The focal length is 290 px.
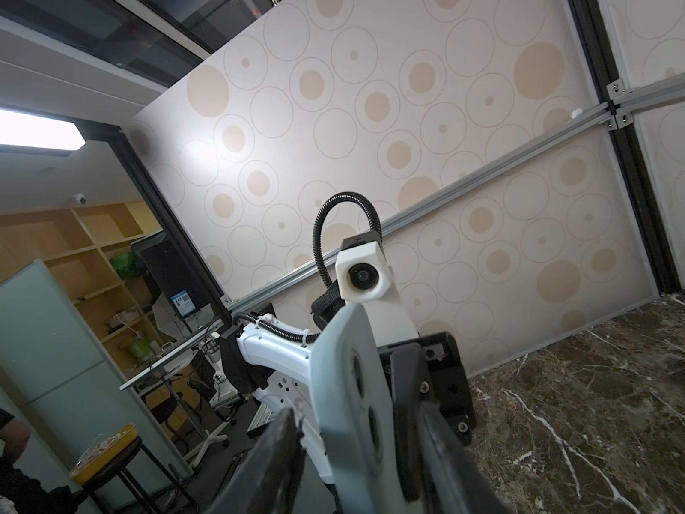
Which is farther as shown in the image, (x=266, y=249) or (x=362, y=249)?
(x=266, y=249)

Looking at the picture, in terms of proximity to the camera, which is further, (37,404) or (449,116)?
(37,404)

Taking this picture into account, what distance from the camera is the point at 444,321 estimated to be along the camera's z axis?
753 mm

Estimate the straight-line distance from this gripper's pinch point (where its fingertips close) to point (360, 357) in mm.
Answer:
20

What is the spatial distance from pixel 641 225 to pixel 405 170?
1.830ft

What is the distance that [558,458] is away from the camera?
18.22 inches

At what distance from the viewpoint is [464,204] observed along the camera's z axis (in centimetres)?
67.8

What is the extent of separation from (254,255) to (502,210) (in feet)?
2.078

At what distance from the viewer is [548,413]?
535 mm

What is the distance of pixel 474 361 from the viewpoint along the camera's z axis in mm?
768

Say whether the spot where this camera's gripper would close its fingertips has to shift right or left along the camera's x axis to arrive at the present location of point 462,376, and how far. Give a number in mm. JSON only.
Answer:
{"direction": "right", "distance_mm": 80}

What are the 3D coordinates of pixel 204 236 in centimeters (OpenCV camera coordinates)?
(-35.8, -5.1, 77.6)

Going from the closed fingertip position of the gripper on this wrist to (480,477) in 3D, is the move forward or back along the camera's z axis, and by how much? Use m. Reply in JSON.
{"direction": "back", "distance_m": 0.032}

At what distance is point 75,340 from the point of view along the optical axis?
2162 mm

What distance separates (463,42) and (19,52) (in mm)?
2345

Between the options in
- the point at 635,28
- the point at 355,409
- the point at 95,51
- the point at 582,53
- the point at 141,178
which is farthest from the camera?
the point at 95,51

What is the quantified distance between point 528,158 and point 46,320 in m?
2.984

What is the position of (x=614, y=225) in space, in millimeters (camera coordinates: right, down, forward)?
(647, -70, 648)

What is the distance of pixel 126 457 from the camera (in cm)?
182.9

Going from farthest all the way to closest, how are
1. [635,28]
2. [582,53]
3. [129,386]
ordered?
1. [129,386]
2. [582,53]
3. [635,28]

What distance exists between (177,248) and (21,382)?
2636mm

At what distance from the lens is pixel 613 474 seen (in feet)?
1.338

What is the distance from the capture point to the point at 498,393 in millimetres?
631

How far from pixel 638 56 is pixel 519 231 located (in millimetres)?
363

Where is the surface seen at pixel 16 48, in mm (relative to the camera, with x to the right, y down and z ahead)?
(-1735, -1045, 1625)

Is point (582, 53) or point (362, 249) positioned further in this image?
point (582, 53)

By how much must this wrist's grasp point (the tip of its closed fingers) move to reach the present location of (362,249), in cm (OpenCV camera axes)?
(1.0, -5.4, 10.0)
